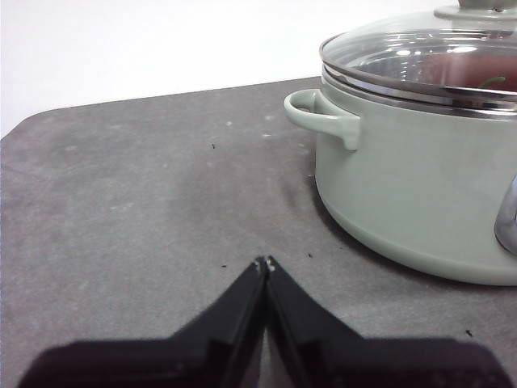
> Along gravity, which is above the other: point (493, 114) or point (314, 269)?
point (493, 114)
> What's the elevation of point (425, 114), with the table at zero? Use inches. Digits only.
5.2
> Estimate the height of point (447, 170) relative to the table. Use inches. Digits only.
4.0
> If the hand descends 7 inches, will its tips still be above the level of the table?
no
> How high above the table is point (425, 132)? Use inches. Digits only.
4.8
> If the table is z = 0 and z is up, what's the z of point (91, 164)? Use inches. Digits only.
0.0
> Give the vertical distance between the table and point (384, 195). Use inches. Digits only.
2.9
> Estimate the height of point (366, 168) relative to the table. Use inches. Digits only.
3.4
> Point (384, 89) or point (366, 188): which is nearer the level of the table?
point (366, 188)
